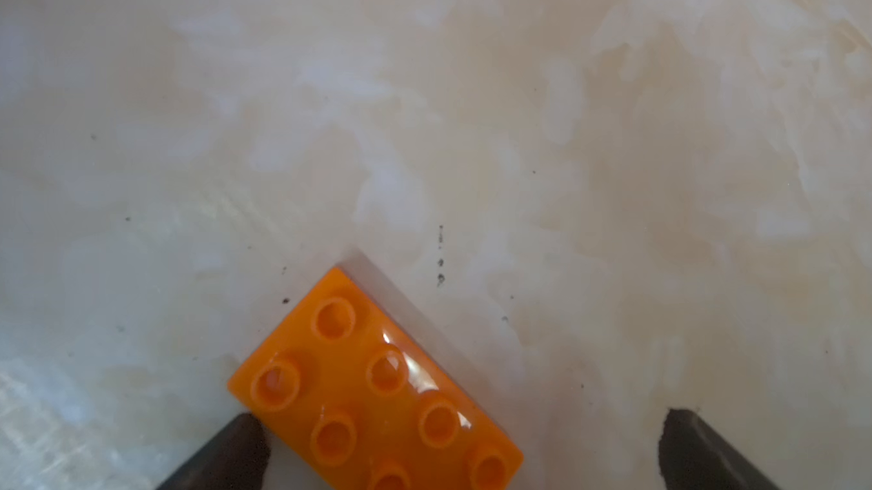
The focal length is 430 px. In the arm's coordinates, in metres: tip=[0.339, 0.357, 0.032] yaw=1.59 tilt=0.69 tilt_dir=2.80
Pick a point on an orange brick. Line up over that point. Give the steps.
Orange brick: pixel (380, 421)
Where the gripper would land: (462, 439)
Error right in the image ≈ -0.018 m
Error up in the image ≈ 0.004 m
Image right, in the arm's axes = (cos(yaw), sin(yaw)) = (cos(1.59), sin(1.59)) = (-0.019, 1.000)
Image up, in the arm's axes = (-sin(yaw), cos(yaw)) = (-1.000, -0.019)
Move = error right × image right + error up × image up = -0.018 × (-0.019, 1.000) + 0.004 × (-1.000, -0.019) = (-0.004, -0.018) m
Goal = tip + move = (0.339, 0.357) + (-0.004, -0.018) = (0.335, 0.339) m
Distance to move = √((-0.004)² + (-0.018)²) = 0.018 m
Lined up to begin with (within 0.02 m)? 0.018 < 0.02, so yes
